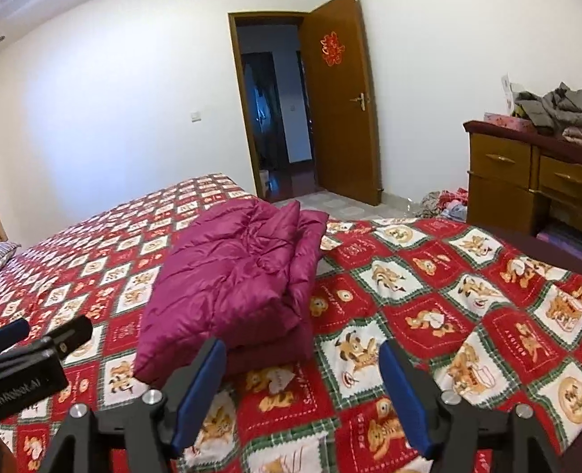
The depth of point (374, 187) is 234.4cm.
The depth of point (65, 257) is 75.0cm.
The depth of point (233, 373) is 24.4cm.
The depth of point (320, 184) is 317.9cm.
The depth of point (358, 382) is 21.0cm.
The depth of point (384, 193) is 234.1cm.
